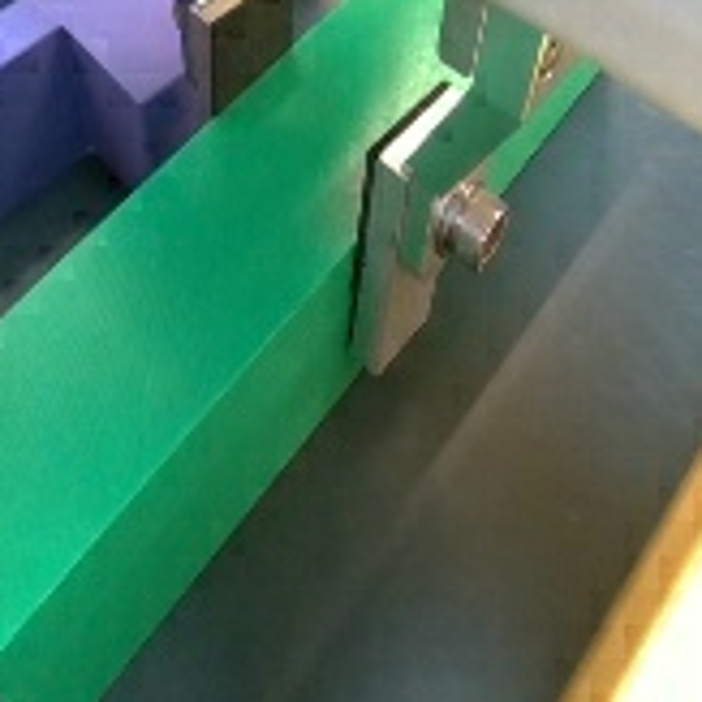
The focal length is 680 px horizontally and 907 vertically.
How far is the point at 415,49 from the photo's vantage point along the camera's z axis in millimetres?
161

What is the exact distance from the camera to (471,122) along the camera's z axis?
124mm

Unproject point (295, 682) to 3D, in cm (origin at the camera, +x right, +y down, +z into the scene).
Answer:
(-1.0, 4.6, 12.3)

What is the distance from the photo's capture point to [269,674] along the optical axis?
0.405ft

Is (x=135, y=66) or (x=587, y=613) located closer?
(x=587, y=613)

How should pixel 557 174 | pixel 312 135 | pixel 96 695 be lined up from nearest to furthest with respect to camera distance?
pixel 96 695
pixel 312 135
pixel 557 174

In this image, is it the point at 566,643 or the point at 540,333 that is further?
the point at 540,333

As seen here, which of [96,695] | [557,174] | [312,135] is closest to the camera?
[96,695]

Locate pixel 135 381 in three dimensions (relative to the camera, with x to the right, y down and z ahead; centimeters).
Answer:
(-3.8, 0.4, 11.6)

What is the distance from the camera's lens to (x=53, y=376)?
0.115 metres

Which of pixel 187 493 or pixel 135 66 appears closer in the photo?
pixel 187 493

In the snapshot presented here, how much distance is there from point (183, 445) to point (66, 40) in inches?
3.78

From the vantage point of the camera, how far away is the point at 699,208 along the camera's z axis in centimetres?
18.6

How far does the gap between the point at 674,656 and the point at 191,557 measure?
0.287 ft

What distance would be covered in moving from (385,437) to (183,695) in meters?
0.058

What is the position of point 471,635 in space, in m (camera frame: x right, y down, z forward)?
(0.023, 0.041, 0.130)

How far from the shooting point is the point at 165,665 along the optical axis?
0.402ft

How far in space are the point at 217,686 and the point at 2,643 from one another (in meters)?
0.041

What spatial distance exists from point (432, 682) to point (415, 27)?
110 mm

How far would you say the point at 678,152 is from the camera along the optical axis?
7.66 inches

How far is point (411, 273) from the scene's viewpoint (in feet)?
0.436

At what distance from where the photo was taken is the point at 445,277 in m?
0.170

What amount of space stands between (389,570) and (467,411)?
34 mm
